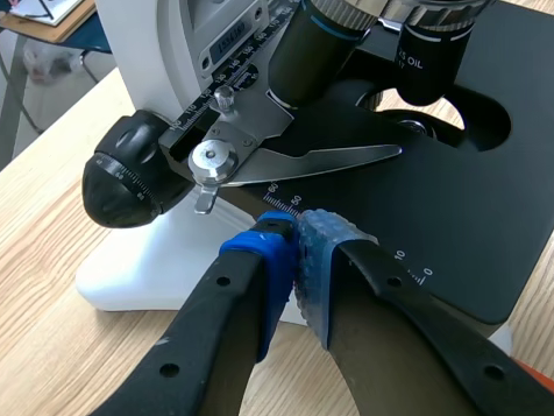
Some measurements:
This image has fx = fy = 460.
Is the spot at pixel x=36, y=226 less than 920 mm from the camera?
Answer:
yes
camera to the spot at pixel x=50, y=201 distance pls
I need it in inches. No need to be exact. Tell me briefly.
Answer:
Along the camera's viewing axis, the spot at pixel x=50, y=201 is 16 in out.
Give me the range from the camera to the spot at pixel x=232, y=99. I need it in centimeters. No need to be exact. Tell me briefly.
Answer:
Seen from the camera, the spot at pixel x=232, y=99 lies at a depth of 18 cm.
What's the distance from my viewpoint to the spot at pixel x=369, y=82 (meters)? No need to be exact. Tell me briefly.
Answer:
Looking through the camera, the spot at pixel x=369, y=82 is about 0.20 m away.
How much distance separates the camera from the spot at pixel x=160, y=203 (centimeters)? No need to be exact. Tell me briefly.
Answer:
Relative to the camera, the spot at pixel x=160, y=203 sits at a depth of 24 cm.
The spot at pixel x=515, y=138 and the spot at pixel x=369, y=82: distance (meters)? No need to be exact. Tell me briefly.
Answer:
Between the spot at pixel x=515, y=138 and the spot at pixel x=369, y=82, the distance is 0.06 m.
